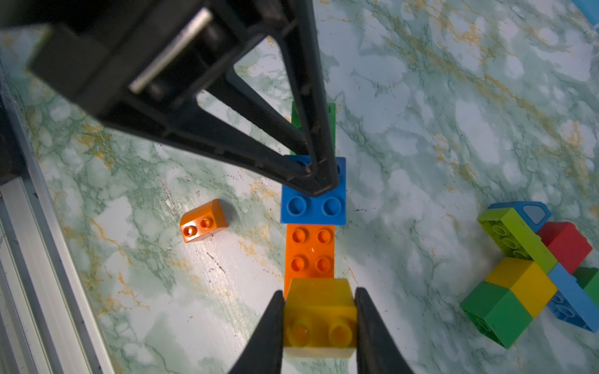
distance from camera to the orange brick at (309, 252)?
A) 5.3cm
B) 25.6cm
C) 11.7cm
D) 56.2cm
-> C
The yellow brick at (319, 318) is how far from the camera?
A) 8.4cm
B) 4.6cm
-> A
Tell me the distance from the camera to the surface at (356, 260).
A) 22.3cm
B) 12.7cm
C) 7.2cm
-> A
